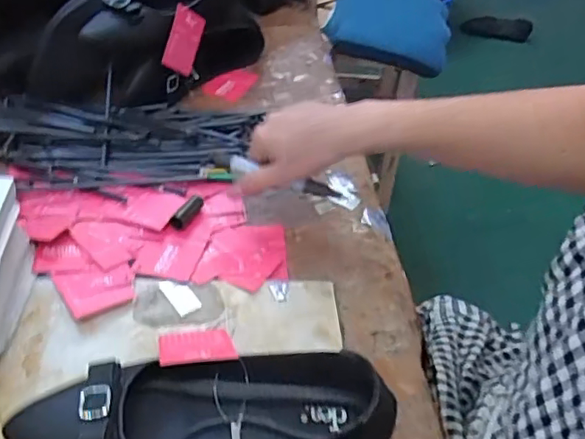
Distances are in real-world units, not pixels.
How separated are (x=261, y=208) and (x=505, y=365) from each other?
0.260 m

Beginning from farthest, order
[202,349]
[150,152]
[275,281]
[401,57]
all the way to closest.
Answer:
[401,57] > [150,152] > [275,281] > [202,349]

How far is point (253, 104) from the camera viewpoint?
2.521 feet

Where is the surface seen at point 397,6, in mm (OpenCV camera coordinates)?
(242, -507, 1409)

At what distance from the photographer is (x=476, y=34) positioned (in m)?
2.725

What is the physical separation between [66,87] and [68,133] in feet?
0.373

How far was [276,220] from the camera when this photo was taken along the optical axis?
0.587 meters

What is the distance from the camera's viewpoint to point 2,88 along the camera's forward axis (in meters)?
0.690

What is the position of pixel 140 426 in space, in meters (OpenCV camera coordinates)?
(-0.106, 0.142, 0.394)

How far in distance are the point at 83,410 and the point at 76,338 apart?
10.1cm

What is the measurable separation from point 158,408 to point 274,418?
0.082 metres

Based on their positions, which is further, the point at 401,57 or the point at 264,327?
the point at 401,57

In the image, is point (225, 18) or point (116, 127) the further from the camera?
point (225, 18)

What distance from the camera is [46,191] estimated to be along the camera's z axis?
57.8 centimetres

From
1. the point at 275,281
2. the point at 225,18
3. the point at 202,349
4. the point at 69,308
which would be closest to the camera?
the point at 202,349

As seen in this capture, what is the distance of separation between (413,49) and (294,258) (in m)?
0.972

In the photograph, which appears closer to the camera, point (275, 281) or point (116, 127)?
point (275, 281)

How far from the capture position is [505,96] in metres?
0.483

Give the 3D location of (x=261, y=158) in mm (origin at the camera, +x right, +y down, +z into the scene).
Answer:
(-31, -57, 542)

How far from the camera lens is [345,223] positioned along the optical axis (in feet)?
1.942

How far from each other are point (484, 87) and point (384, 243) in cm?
238.4

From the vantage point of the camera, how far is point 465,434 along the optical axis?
448 mm

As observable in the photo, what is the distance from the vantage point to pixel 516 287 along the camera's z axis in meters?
1.448
